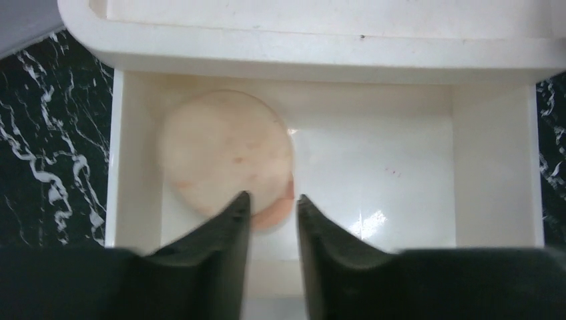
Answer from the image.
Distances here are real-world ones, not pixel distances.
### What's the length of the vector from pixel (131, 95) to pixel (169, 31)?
Around 2.1in

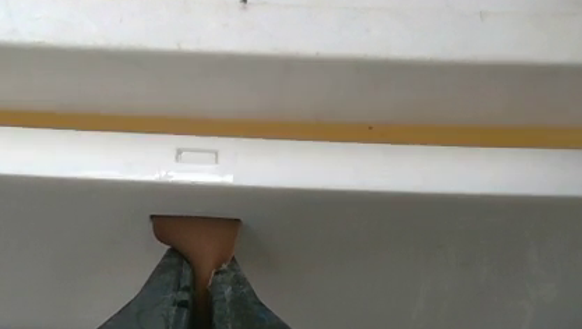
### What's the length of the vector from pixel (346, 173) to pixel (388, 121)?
Around 0.6in

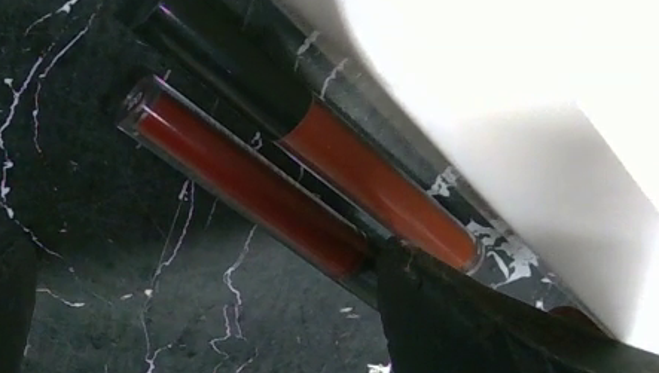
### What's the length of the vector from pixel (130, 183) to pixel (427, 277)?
Around 2.7in

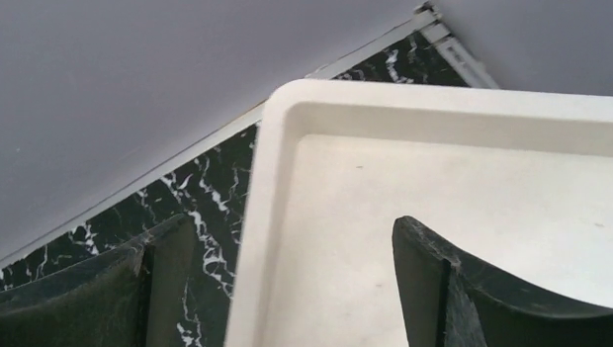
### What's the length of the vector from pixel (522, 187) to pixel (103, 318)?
Around 8.8in

